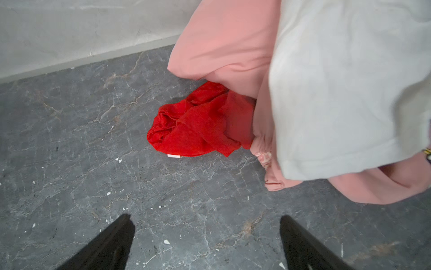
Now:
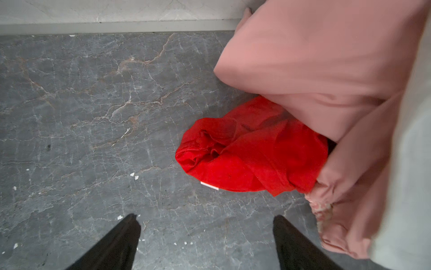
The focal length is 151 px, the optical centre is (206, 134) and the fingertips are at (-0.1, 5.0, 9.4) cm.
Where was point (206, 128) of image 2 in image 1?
[164, 110]
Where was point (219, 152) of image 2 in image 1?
[175, 126]
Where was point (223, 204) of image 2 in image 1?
[188, 171]
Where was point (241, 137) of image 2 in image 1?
[188, 110]
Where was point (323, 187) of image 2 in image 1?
[257, 138]
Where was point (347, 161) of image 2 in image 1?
[263, 110]
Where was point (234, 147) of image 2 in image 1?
[184, 118]
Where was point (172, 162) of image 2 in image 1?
[146, 144]
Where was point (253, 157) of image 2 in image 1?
[197, 123]
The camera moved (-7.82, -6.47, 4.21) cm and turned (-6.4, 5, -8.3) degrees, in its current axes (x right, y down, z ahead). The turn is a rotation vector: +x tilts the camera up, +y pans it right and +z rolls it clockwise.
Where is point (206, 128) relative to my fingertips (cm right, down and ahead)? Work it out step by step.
Same point in image 1: (164, 110)
Lens distortion: small
With the camera's turn undone = (164, 110) rotated by (6.4, -5, 8.3) degrees = (154, 84)
Parallax in x = 154 - 206 = -52 px
Pixels from centre = 154 - 206 = -52 px
Depth = (focal length * move right - pixels from centre * move ahead) / parallax = (151 * (-7.82) - (-52) * 4.21) / (-52) = (-1180.82 - (-218.92)) / (-52) = -961.9 / (-52) = 18.5 cm
Right of the camera = (x - centre x) * depth / focal length = (206 - 206) * 18.5 / 151 = 0.0 cm
Down from the camera = (y - centre y) * depth / focal length = (128 - 134) * 18.5 / 151 = -0.7 cm
Offset = (right, down, depth) - fingertips = (0.0, -0.7, 18.5) - (-0.1, 5.0, 9.4) = (0.1, -5.7, 9.1) cm
Between the fingers? no
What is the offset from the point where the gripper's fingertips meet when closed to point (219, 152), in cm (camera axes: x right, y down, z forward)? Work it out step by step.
Same point in image 1: (175, 126)
Lens distortion: small
With the camera's turn undone = (175, 126) rotated by (6.4, -5, 8.3) degrees = (163, 103)
Parallax in x = 163 - 219 = -56 px
Pixels from centre = 163 - 206 = -43 px
Depth = (focal length * move right - pixels from centre * move ahead) / parallax = (151 * (-7.82) - (-43) * 4.21) / (-56) = (-1180.82 - (-181.03)) / (-56) = -999.79 / (-56) = 17.9 cm
Right of the camera = (x - centre x) * depth / focal length = (219 - 206) * 17.9 / 151 = 1.5 cm
Down from the camera = (y - centre y) * depth / focal length = (152 - 134) * 17.9 / 151 = 2.1 cm
Offset = (right, down, depth) - fingertips = (1.5, 2.1, 17.9) - (-0.1, 5.0, 9.4) = (1.6, -2.9, 8.5) cm
Between the fingers? no
